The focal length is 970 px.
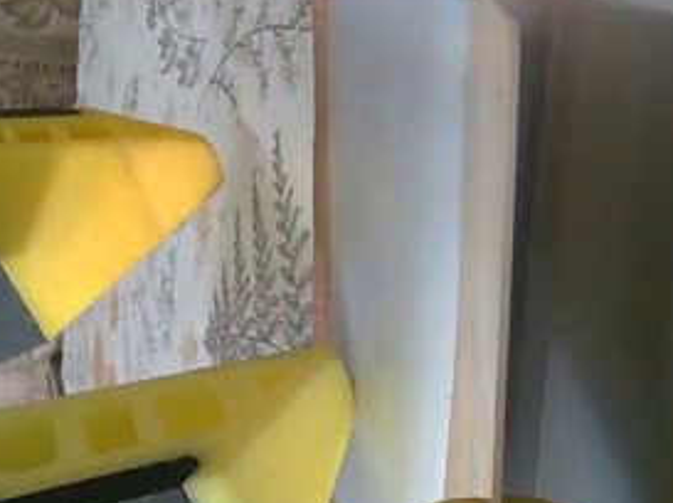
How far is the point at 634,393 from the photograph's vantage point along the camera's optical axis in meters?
0.10

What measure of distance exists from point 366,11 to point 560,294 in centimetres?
7.1

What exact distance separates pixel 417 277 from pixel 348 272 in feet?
0.08

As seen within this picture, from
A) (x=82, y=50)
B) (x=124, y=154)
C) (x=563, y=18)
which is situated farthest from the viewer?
(x=82, y=50)

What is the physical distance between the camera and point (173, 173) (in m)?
0.25

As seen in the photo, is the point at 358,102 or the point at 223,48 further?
the point at 223,48

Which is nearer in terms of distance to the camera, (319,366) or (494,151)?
(494,151)

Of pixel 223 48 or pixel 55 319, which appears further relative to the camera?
pixel 223 48

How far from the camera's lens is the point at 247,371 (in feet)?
0.52

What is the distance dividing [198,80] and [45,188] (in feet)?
0.27

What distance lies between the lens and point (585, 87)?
0.11 m

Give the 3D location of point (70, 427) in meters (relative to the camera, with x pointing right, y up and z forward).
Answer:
(-0.037, -0.025, 0.147)

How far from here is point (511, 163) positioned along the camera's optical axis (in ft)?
0.39

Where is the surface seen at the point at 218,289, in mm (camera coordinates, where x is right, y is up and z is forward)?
(-33, -10, 284)

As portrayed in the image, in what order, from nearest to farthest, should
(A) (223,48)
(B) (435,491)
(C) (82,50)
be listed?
(B) (435,491)
(A) (223,48)
(C) (82,50)

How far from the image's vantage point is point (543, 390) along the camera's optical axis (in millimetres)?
122

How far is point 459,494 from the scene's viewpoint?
0.14 m

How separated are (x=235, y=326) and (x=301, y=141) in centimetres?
7.0

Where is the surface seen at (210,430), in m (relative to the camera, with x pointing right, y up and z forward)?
(-0.018, -0.026, 0.147)

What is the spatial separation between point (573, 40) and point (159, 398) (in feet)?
0.27

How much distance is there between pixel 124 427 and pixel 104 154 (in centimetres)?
10.6

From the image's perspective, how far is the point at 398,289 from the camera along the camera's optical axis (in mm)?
154

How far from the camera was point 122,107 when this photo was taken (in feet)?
1.45
